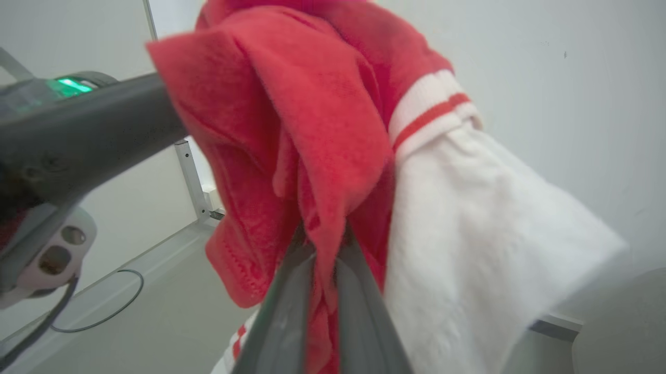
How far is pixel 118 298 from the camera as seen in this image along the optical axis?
730 mm

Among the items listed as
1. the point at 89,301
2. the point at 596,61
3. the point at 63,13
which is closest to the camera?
the point at 596,61

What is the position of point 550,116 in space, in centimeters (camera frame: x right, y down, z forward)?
(36.7, -11.8, 40.8)

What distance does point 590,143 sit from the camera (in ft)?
1.294

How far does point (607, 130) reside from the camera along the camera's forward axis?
377 millimetres

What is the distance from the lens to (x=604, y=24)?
13.03 inches

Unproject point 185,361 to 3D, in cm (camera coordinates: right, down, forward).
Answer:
(-32.6, 39.7, 56.0)

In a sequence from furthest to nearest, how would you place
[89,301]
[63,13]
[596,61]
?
[89,301], [63,13], [596,61]

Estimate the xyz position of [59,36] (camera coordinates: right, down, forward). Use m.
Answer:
(-0.620, -0.346, 0.544)

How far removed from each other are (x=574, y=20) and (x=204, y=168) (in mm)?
999

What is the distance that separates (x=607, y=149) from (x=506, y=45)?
0.235 m

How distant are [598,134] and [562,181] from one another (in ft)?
0.296

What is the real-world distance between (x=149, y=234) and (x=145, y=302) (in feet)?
0.658

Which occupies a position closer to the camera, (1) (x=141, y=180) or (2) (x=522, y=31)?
(2) (x=522, y=31)

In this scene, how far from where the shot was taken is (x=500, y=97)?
432 mm

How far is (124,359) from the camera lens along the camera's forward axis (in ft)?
1.873

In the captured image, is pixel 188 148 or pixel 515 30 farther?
pixel 188 148

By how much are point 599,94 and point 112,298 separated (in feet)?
3.972

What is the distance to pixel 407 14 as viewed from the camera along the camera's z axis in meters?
0.449

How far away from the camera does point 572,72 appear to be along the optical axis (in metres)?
0.372

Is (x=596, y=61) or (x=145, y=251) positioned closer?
(x=596, y=61)

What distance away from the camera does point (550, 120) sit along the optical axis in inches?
16.13

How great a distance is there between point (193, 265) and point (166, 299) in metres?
0.139
